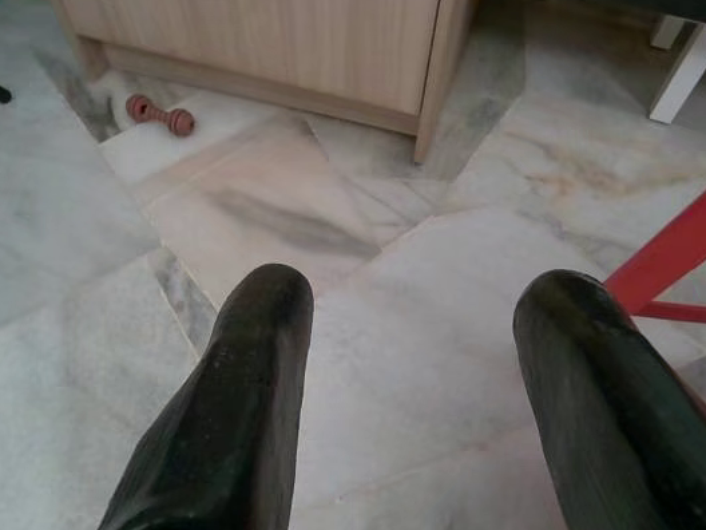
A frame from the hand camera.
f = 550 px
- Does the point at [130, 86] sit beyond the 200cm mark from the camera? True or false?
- false
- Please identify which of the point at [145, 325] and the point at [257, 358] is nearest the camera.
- the point at [257, 358]
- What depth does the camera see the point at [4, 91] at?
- roughly 87.0cm
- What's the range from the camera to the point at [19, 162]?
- roughly 81.7cm
